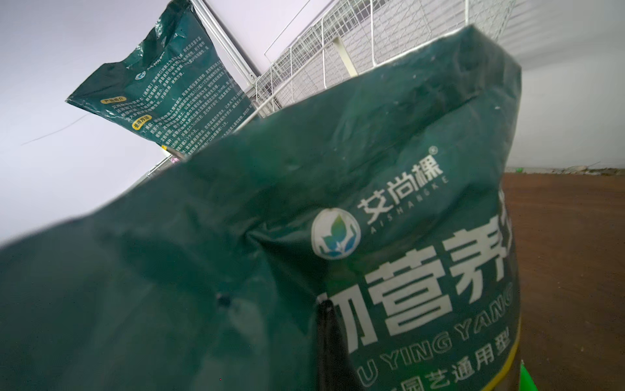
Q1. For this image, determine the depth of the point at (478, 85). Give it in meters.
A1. 0.09 m

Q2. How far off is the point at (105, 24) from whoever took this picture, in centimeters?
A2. 62 cm

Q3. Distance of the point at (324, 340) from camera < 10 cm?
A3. Yes

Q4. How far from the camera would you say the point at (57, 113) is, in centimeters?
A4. 58 cm

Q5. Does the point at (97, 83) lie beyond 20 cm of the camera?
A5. Yes

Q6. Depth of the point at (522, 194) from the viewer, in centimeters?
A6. 37 cm

